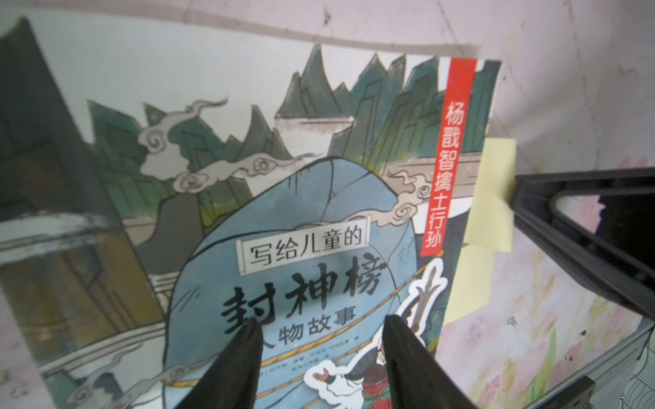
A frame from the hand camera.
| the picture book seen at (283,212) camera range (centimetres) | 8 |
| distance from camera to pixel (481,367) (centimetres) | 18 |
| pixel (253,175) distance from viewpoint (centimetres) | 7 |
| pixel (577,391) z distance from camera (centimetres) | 29 |
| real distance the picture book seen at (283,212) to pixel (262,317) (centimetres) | 4 |
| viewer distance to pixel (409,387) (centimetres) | 7 |
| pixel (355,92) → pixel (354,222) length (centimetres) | 5 |
